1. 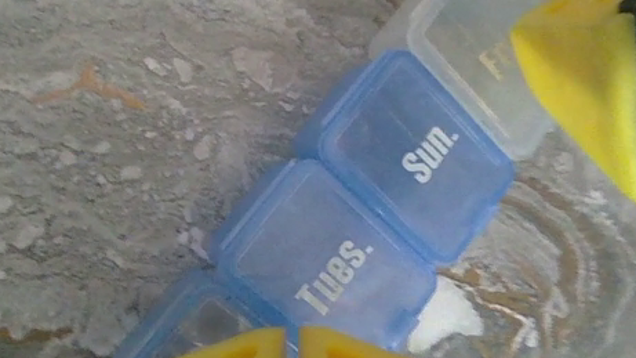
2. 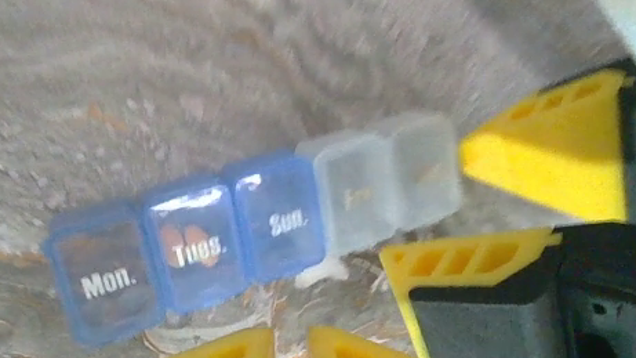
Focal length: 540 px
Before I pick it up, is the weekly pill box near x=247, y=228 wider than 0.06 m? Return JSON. {"value": false}
